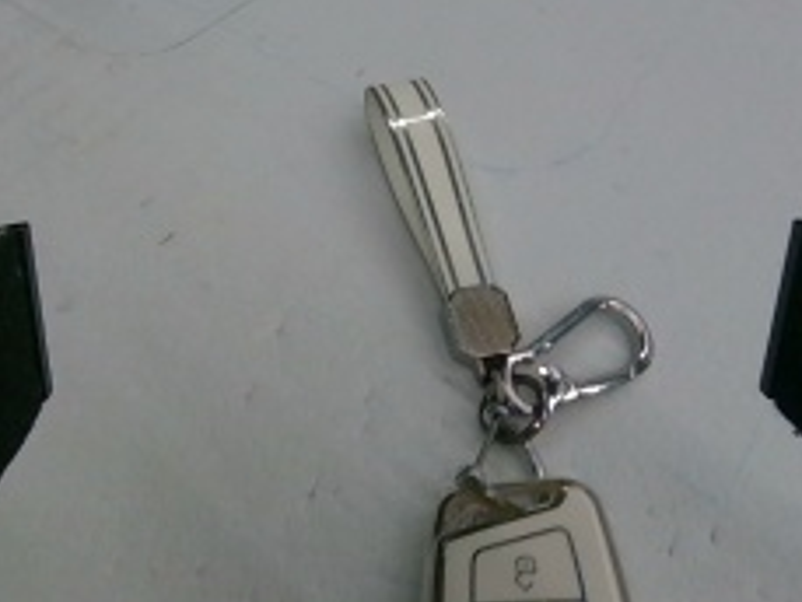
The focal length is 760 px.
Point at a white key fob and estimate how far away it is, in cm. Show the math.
Pixel: (520, 579)
Edge pixels: (436, 560), (614, 560)
Size in the image = 614 - 436 = 178 px
Physical size ≈ 3.4 cm
Depth = focal length * physical size / size in the image = 760 * 3.4 / 178 = 14.5 cm
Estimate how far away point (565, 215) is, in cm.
21.7
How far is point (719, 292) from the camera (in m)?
0.202
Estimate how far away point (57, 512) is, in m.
0.165
